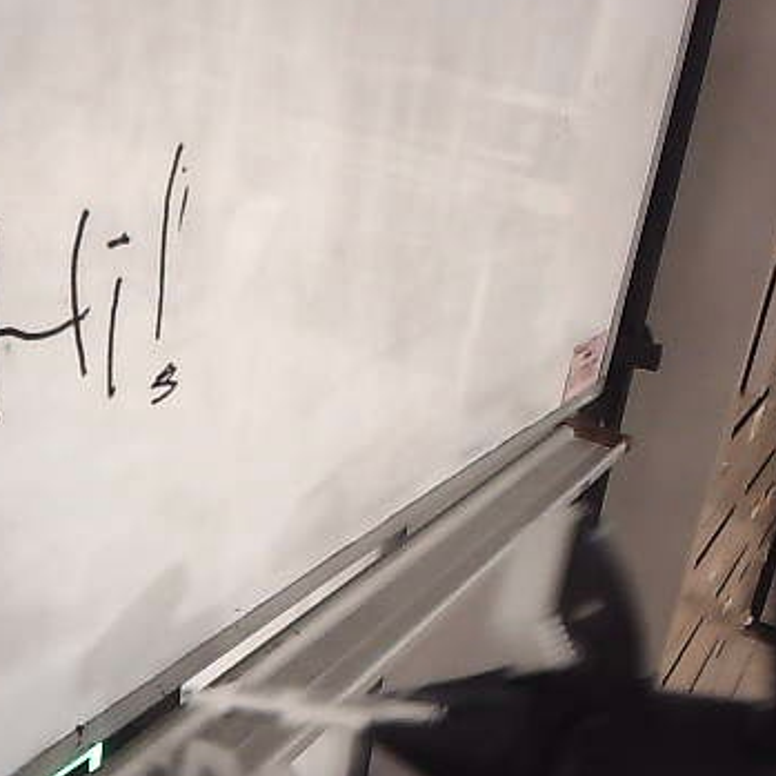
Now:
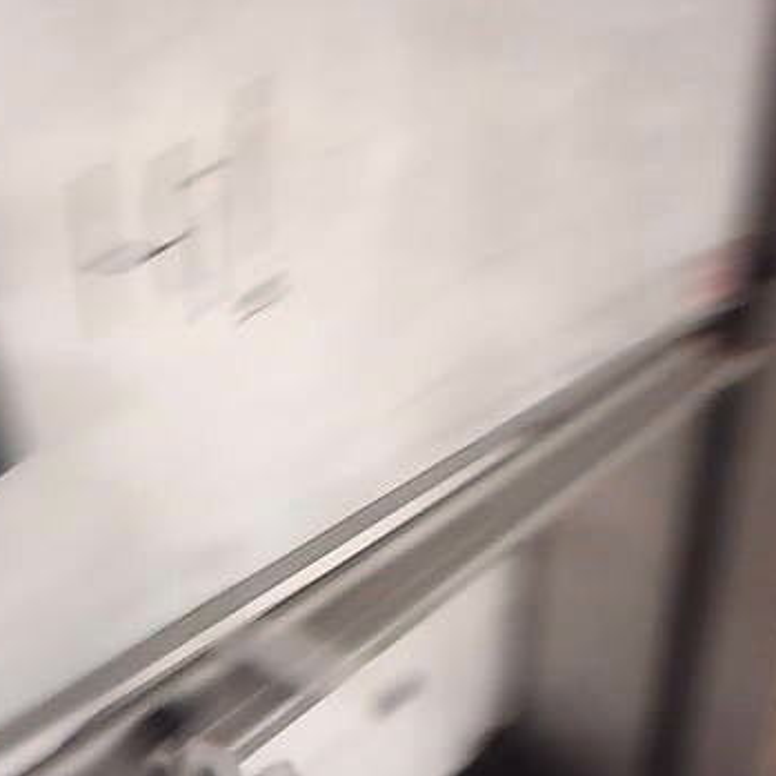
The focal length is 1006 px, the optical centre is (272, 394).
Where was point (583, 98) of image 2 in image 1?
[490, 185]
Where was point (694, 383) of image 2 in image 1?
[577, 473]
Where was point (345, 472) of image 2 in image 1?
[243, 570]
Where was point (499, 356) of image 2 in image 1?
[399, 444]
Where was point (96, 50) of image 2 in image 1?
[2, 99]
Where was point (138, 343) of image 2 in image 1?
[29, 433]
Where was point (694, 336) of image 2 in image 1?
[573, 423]
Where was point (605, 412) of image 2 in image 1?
[495, 500]
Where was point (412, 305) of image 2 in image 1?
[320, 391]
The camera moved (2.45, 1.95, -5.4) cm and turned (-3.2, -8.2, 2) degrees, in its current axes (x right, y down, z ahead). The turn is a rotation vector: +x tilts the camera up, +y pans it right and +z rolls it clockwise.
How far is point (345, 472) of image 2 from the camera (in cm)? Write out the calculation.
Match in image 1: (243, 570)
Lens distortion: small
Without the rotation = (243, 570) rotated by (3.2, 8.2, -2) degrees = (392, 512)
Shift in x = 392 - 345 = 47 px
Pixels from centre = 392 - 272 = 120 px
Depth = (focal length × move right - pixels from centre × move ahead) / shift = (1006 × 2.45 - 120 × (-5.4)) / 47 = (2464.7 - (-648)) / 47 = 3112.7 / 47 = 66.2 cm
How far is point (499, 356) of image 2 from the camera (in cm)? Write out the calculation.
Match in image 1: (399, 444)
Lens distortion: small
Without the rotation = (399, 444) rotated by (3.2, 8.2, -2) degrees = (550, 381)
Shift in x = 550 - 499 = 51 px
Pixels from centre = 550 - 272 = 278 px
Depth = (focal length × move right - pixels from centre × move ahead) / shift = (1006 × 2.45 - 278 × (-5.4)) / 51 = (2464.7 - (-1501.2)) / 51 = 3965.9 / 51 = 77.8 cm
